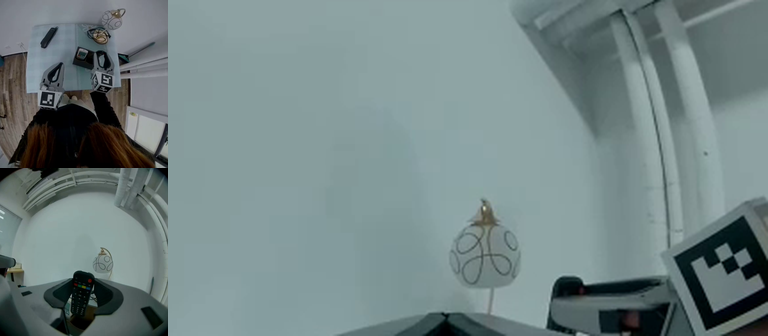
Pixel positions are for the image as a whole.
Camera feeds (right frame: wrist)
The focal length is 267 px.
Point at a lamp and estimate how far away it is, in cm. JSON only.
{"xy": [486, 253], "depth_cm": 43.4}
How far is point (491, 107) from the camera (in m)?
0.826
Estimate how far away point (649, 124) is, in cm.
79.5
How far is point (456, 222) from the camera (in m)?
0.690
